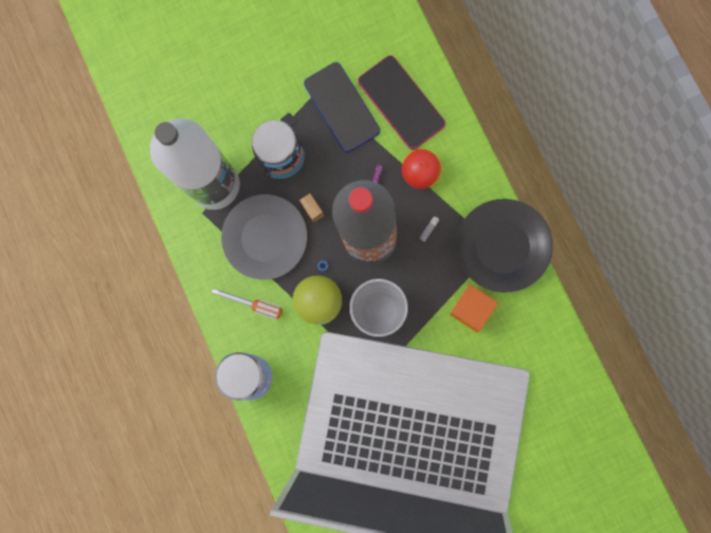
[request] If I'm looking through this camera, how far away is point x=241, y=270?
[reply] 1.48 meters.
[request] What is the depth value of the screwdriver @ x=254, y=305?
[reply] 1.46 meters.
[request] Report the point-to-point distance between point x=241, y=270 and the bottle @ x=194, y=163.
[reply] 0.26 meters.
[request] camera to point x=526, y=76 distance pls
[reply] 2.02 meters.
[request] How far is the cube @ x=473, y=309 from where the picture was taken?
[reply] 1.41 meters.
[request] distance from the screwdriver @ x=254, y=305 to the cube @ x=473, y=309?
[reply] 0.36 meters.
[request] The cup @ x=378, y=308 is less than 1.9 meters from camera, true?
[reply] Yes.
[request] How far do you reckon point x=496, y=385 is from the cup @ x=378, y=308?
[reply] 0.23 meters.
